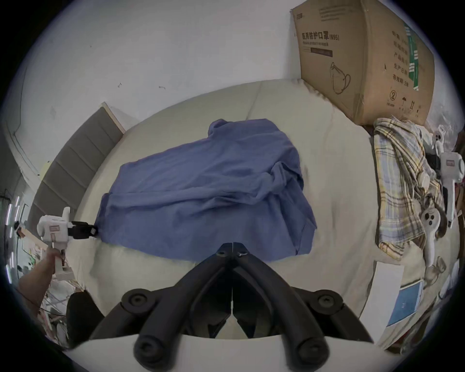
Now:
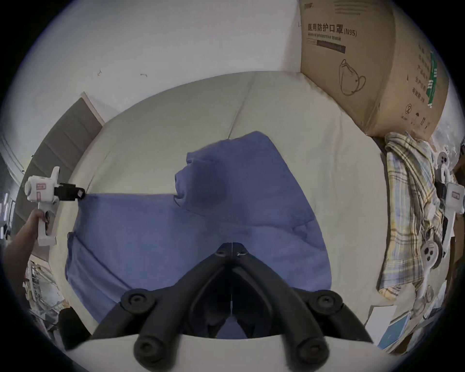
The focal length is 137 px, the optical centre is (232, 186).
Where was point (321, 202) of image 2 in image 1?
[313, 171]
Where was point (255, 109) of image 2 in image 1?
[262, 112]
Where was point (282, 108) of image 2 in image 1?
[283, 109]
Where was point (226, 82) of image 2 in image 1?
[237, 92]
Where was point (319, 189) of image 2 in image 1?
[311, 162]
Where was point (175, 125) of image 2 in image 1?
[197, 127]
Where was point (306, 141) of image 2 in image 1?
[302, 132]
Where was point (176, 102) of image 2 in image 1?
[195, 110]
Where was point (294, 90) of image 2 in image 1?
[294, 94]
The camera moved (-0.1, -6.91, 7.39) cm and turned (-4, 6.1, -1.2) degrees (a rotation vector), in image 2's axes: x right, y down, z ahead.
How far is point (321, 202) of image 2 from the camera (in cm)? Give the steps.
Match in image 1: (313, 171)
Lens distortion: too large to triangulate
Depth: about 18.2 cm
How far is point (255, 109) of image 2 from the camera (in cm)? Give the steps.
Match in image 1: (262, 112)
Lens distortion: too large to triangulate
Depth: about 33.2 cm
